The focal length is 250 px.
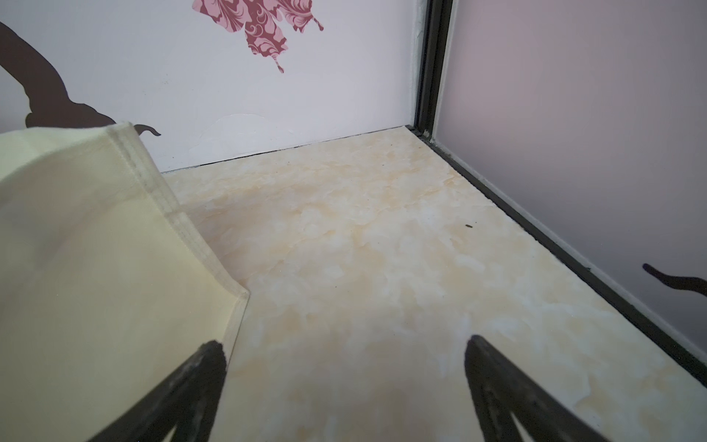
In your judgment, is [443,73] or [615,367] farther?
[443,73]

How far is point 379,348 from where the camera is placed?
0.631ft

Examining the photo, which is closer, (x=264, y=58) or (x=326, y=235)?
(x=326, y=235)

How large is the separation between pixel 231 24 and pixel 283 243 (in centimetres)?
33.6

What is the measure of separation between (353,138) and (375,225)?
0.822 feet

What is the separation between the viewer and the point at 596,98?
244 mm

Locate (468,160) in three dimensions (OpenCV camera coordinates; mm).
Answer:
(217, -88, 435)

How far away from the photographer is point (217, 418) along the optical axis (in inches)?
6.55

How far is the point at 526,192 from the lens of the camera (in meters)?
0.341

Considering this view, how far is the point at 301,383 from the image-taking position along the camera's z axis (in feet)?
0.585

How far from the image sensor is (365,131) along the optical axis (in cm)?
51.1

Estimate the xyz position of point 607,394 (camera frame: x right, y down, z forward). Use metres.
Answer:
(0.171, 0.110, 0.162)

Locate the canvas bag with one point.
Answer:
(96, 249)

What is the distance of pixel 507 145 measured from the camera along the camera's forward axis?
357mm

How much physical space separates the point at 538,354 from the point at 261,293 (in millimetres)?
230

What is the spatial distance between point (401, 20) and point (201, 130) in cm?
39.5

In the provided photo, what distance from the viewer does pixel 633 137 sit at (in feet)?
0.735

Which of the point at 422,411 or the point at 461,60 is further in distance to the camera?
the point at 461,60
